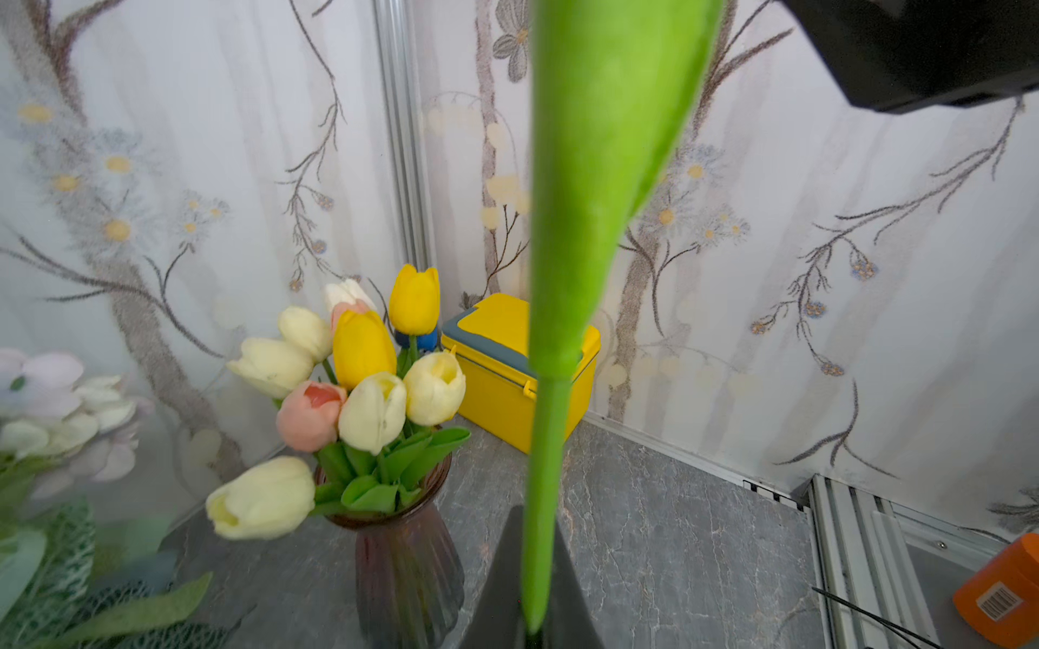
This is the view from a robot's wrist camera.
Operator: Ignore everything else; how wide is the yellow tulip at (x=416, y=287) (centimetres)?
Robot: Close to 3.0 cm.
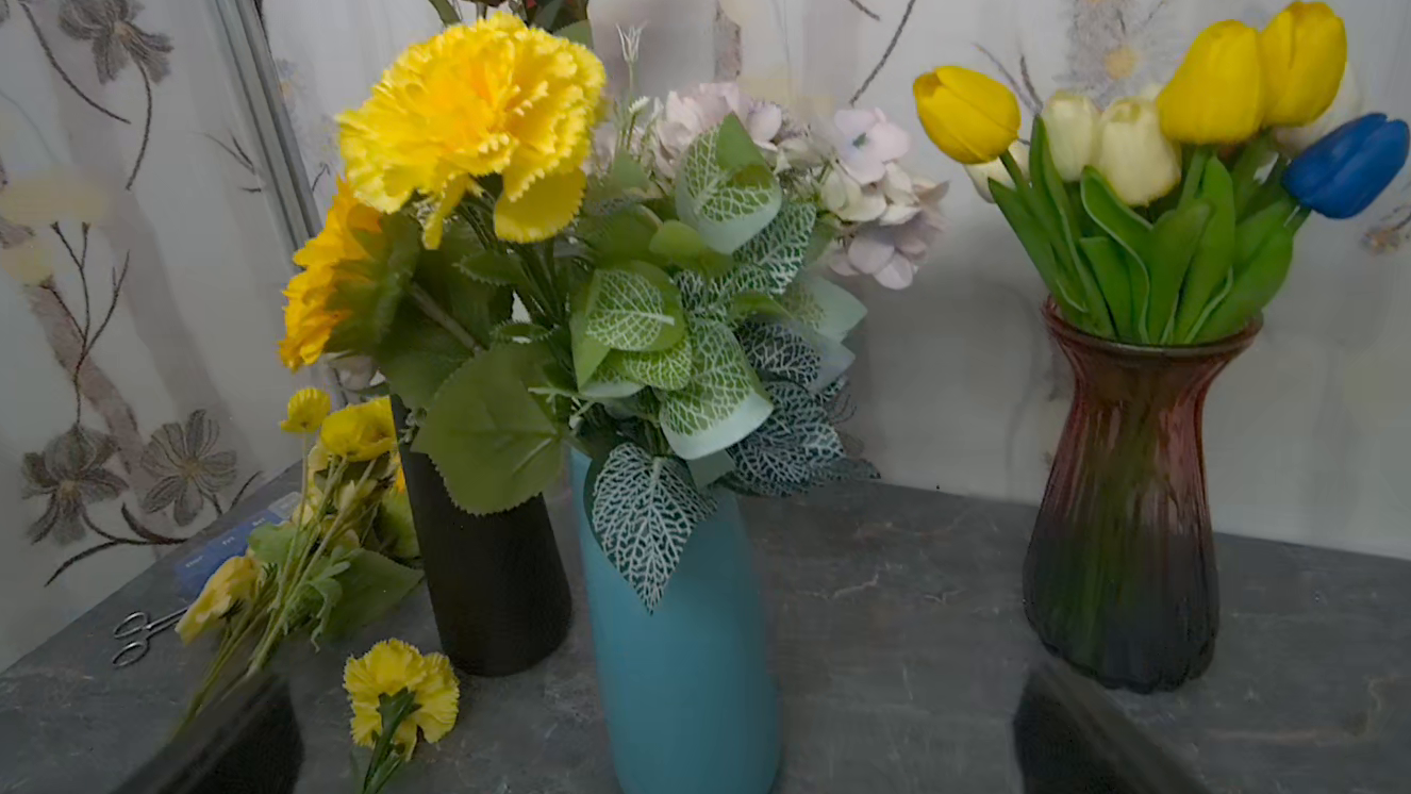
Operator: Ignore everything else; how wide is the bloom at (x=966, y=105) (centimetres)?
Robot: Close to 4.0 cm.
